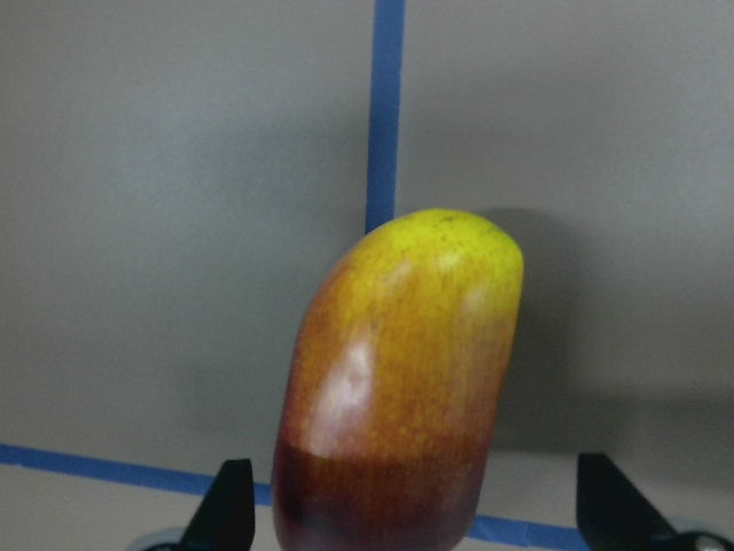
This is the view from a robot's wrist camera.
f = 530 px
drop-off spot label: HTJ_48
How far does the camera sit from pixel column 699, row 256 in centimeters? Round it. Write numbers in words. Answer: sixteen centimetres
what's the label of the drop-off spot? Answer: HTJ_48
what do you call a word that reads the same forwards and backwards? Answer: it's called a palindrome.
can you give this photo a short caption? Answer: shiny fruit between open gripper fingers
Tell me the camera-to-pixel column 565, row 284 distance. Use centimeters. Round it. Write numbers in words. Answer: seventeen centimetres
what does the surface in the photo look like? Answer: it's a plain greyish surface marked with strips of blue tape or blue lines.
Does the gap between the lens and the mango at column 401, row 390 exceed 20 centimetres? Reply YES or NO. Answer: NO
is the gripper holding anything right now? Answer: no, its fingers are open and don't seem to be gripping anything.
